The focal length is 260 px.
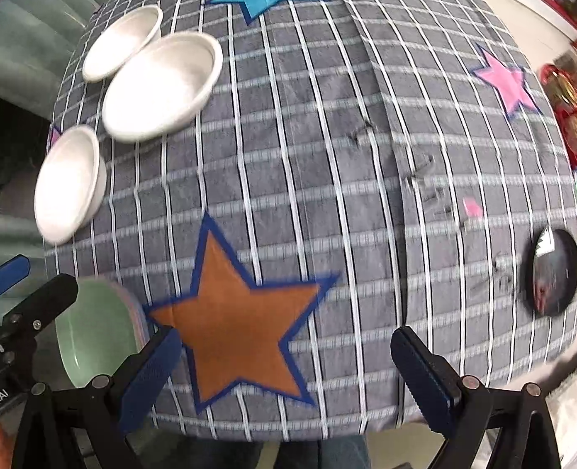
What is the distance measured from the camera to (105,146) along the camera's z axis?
0.749ft

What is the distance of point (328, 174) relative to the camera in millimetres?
205

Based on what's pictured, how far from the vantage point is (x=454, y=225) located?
0.639 feet

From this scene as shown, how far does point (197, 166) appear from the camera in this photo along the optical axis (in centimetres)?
21.5

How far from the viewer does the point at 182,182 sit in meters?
0.216

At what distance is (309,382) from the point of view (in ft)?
0.649

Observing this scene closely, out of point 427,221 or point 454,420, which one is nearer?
point 454,420

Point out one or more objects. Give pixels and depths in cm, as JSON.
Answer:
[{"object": "checked tablecloth", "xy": [325, 157], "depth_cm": 20.6}]

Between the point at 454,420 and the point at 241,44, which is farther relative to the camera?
the point at 241,44

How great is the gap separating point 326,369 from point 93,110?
41.1cm

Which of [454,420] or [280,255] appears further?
[280,255]

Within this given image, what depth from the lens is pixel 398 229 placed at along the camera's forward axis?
199 millimetres

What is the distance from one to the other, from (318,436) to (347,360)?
9.3 centimetres

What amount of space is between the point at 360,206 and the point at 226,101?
0.158 m

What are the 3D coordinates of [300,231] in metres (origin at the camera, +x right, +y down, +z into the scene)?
(0.010, -0.003, 0.205)

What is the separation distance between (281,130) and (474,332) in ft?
0.875

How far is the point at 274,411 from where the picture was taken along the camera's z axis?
198mm

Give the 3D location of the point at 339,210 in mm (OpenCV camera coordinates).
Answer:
(42, -20, 203)
